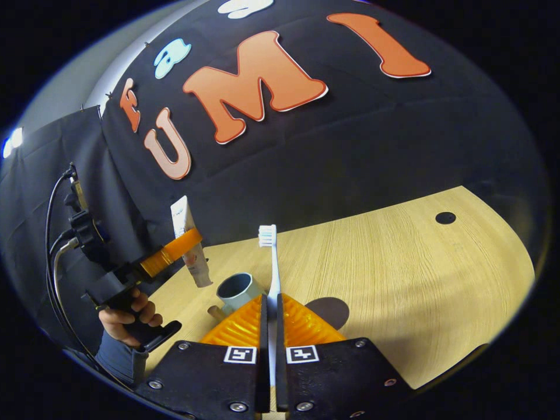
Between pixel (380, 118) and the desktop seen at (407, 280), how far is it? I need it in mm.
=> 399
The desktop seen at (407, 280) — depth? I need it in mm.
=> 244
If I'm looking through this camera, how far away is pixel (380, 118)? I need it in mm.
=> 353
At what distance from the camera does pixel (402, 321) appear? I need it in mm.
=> 175
